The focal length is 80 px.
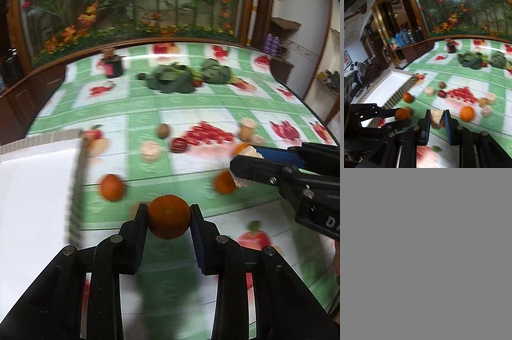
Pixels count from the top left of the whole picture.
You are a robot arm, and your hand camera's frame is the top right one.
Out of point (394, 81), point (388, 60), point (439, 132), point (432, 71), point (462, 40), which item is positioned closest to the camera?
point (439, 132)

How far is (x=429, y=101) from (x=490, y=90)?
7.12 inches

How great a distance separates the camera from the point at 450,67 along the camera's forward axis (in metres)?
0.322

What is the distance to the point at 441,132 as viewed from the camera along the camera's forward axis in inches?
5.78

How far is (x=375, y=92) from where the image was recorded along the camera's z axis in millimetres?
356

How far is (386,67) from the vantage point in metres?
3.459

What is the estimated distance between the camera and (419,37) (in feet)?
4.260

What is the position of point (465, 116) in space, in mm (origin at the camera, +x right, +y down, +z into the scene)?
(72, 62, 135)

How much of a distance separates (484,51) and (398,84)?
0.486 meters

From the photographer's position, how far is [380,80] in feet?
1.302

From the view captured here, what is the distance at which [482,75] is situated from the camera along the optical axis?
231 millimetres

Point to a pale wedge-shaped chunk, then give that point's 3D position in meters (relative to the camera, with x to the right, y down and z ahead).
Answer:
[437,118], at (0.011, 0.045, 0.096)

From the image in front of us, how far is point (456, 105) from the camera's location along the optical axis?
186 millimetres

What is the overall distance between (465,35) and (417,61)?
2.915ft

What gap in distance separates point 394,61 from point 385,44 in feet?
2.003

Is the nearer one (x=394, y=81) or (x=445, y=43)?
(x=394, y=81)

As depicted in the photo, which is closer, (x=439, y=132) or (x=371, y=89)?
(x=439, y=132)

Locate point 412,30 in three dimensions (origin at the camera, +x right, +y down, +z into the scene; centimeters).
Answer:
(-32.4, -105.7, 131.3)
